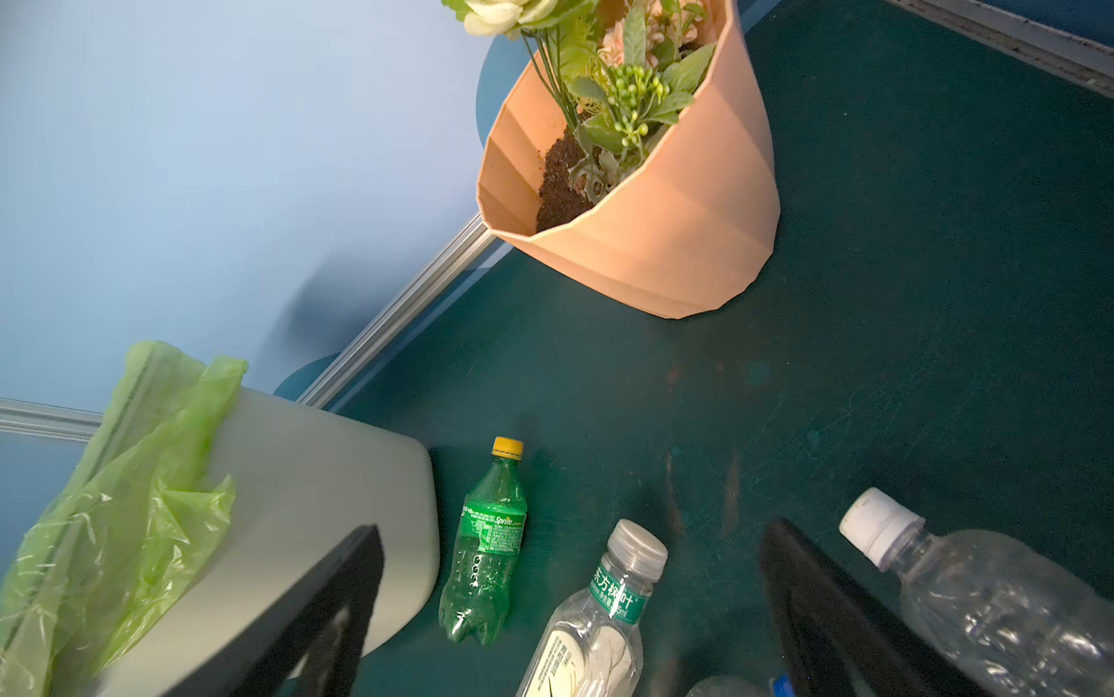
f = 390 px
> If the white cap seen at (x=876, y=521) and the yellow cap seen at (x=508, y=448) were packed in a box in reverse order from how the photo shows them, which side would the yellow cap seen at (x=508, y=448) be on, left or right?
right
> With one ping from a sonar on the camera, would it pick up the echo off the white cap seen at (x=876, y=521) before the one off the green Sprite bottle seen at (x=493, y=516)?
yes
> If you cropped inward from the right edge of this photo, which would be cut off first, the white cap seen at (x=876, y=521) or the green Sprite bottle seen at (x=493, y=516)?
the white cap
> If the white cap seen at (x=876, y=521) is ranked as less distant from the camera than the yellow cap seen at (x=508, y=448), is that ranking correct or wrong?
correct
